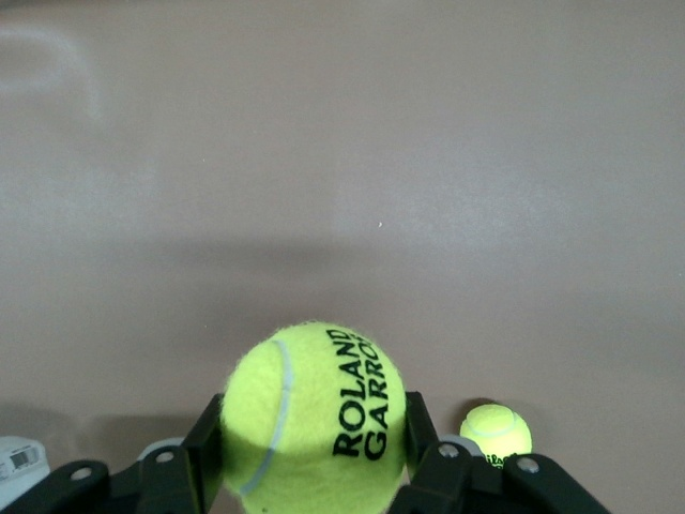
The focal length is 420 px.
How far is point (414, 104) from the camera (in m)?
0.435
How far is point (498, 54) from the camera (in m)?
0.424
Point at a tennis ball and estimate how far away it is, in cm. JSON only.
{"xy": [315, 404], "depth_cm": 11.7}
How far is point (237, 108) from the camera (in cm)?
45.3
